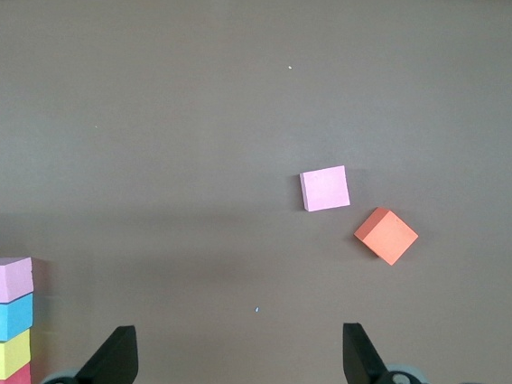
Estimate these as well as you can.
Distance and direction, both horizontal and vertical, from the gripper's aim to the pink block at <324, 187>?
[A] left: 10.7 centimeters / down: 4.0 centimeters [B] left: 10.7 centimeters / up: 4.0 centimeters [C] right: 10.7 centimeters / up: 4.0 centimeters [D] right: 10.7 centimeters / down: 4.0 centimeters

C

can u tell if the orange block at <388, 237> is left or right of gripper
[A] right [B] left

A

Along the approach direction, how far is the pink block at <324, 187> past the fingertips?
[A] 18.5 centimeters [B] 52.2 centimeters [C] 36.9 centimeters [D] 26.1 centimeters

C

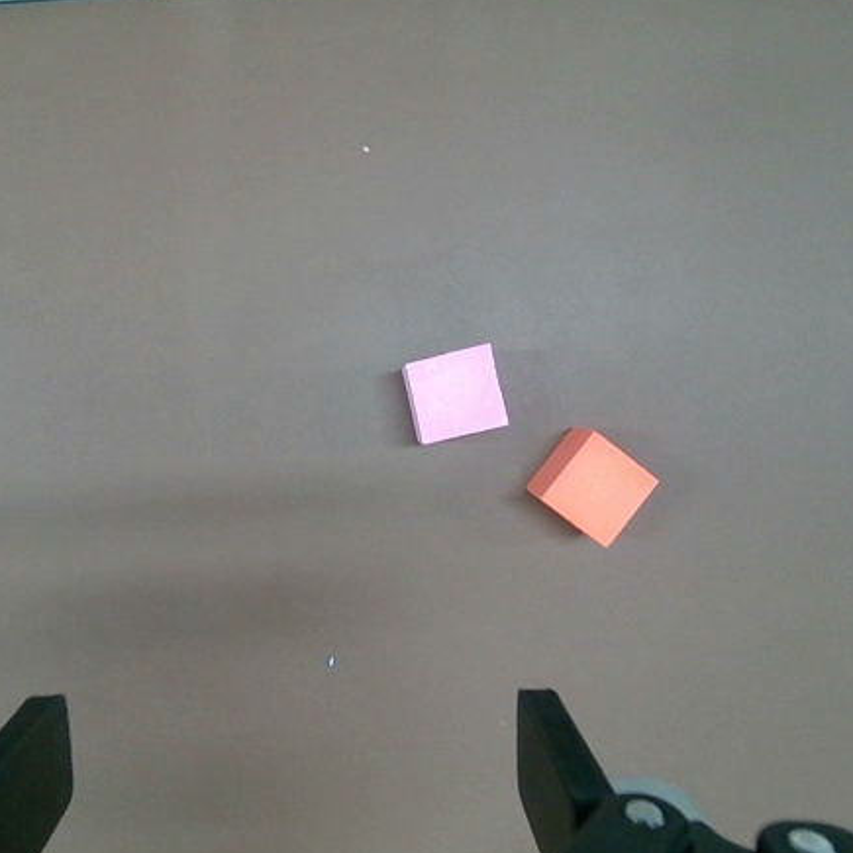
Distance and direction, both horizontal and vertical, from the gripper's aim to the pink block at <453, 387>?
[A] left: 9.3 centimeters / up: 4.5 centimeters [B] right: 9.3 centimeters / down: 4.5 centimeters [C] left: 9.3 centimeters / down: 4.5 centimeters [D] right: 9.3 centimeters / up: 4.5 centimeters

D

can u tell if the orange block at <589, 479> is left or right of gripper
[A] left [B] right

B

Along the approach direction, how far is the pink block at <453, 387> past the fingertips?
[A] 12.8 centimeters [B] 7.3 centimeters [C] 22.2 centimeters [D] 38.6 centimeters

D

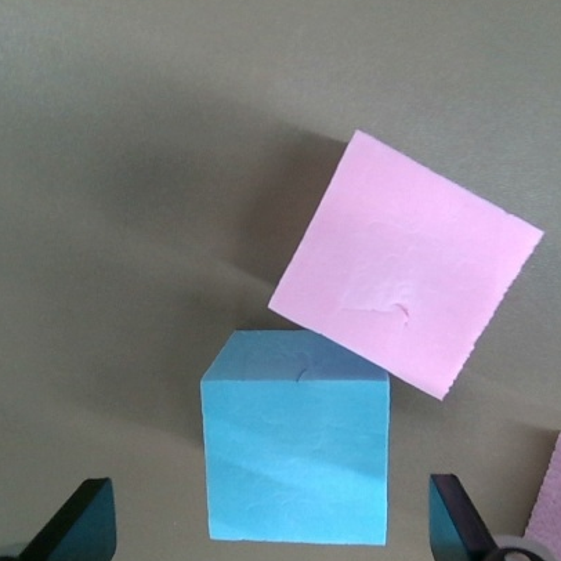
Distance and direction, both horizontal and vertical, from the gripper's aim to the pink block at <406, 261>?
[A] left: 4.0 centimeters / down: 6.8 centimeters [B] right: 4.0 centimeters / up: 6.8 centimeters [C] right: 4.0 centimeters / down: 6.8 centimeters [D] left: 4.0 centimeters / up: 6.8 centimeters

B

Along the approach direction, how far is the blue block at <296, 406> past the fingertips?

1.2 centimeters

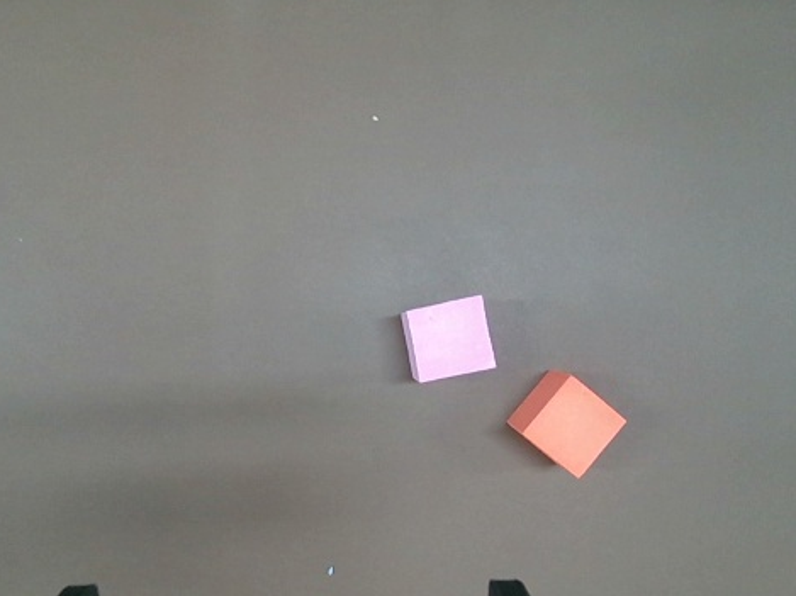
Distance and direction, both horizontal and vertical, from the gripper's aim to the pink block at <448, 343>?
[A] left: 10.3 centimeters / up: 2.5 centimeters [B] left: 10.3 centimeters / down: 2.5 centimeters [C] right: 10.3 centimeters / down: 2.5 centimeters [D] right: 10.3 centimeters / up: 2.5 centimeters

D

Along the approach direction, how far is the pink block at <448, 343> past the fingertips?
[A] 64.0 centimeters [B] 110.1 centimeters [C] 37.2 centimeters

C

